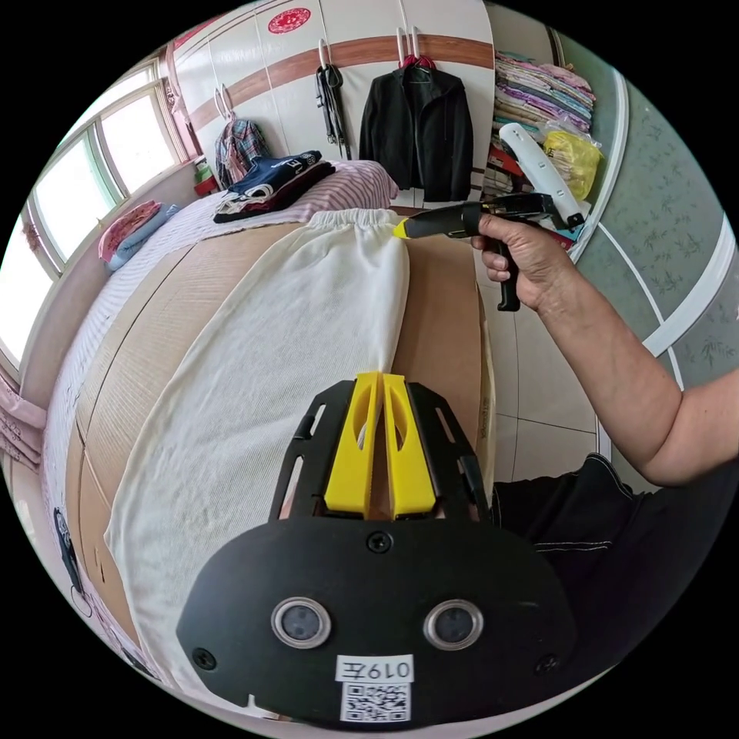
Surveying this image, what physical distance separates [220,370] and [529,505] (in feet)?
1.71

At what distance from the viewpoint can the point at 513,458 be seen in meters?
0.94

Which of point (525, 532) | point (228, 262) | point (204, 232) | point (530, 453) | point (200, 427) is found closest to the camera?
point (525, 532)

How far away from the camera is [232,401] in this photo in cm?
27.2

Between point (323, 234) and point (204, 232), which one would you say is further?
point (204, 232)

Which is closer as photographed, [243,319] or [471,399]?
[471,399]

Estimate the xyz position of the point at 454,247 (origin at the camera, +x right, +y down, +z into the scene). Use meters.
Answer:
(0.177, -0.271, 0.400)

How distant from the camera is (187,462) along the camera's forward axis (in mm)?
234

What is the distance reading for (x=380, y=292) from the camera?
32.7 cm

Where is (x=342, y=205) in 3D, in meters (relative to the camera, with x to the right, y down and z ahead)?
(-0.114, -0.644, 0.675)

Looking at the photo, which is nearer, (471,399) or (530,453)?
(471,399)

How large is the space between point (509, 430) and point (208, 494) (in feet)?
4.11

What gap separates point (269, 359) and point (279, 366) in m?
0.02

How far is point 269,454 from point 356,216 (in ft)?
1.50

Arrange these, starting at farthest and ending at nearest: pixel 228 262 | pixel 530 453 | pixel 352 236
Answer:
pixel 530 453 > pixel 228 262 > pixel 352 236

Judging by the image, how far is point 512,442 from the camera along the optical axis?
3.211ft

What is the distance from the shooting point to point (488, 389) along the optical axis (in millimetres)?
272

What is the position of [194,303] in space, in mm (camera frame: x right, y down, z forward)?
(-440, -175, 413)

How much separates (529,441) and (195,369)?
138.6 cm

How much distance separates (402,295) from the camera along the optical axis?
32.0cm

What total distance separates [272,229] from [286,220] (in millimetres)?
64

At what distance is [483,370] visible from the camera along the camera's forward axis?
11.18 inches

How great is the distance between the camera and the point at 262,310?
34.0 cm
